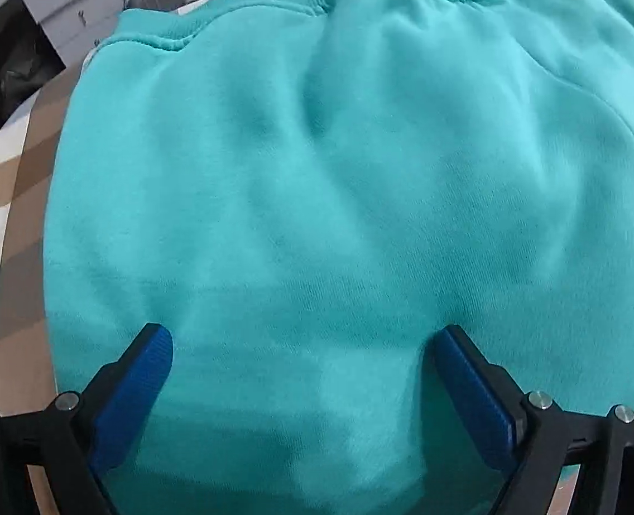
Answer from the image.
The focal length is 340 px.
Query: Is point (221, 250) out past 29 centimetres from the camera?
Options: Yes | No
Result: No
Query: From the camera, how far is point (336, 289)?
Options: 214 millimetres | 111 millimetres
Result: 111 millimetres
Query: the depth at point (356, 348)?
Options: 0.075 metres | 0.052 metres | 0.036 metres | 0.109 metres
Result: 0.109 metres
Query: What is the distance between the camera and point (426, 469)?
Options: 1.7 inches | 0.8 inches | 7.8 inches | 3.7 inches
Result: 3.7 inches
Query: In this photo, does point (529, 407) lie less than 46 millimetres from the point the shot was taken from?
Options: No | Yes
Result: No
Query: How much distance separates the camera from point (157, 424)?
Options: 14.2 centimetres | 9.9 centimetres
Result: 9.9 centimetres
